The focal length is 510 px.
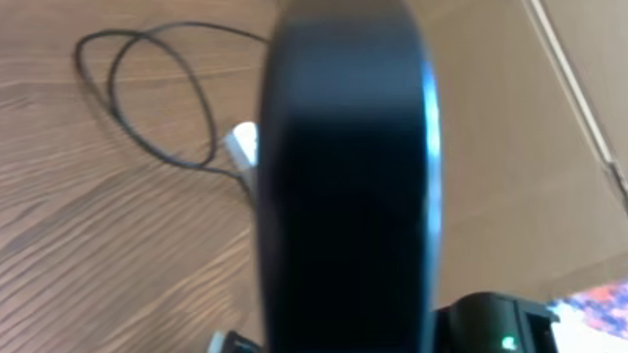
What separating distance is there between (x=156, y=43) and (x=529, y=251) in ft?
2.56

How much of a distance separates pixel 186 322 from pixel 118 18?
0.35 metres

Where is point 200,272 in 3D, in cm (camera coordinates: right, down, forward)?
(-11.6, 9.8, 54.4)

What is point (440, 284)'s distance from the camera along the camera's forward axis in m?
1.08

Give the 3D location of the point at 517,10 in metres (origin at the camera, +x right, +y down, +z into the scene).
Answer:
(0.367, -0.300, 0.877)

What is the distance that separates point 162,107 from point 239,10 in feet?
1.14

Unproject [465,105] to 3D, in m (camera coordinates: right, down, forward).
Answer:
(0.292, -0.136, 0.955)

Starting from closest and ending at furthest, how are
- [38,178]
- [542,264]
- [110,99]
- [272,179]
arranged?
1. [272,179]
2. [38,178]
3. [110,99]
4. [542,264]

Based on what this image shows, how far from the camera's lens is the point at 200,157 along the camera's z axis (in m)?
0.62

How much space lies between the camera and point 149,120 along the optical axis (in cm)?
57.4

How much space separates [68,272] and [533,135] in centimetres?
80.1

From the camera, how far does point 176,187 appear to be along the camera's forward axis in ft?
1.85

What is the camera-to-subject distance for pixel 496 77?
0.92 meters

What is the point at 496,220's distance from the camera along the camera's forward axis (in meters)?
0.99

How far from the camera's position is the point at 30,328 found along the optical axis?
0.38 m

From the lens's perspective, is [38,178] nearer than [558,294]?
Yes

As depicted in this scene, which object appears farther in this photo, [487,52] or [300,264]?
[487,52]

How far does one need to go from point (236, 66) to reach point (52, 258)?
44.4 centimetres

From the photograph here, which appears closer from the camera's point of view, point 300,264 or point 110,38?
point 300,264

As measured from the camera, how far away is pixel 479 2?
2.943ft

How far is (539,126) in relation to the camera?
91.6cm

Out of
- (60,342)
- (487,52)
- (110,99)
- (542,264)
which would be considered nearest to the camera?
(60,342)

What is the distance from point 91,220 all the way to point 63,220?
0.03 metres
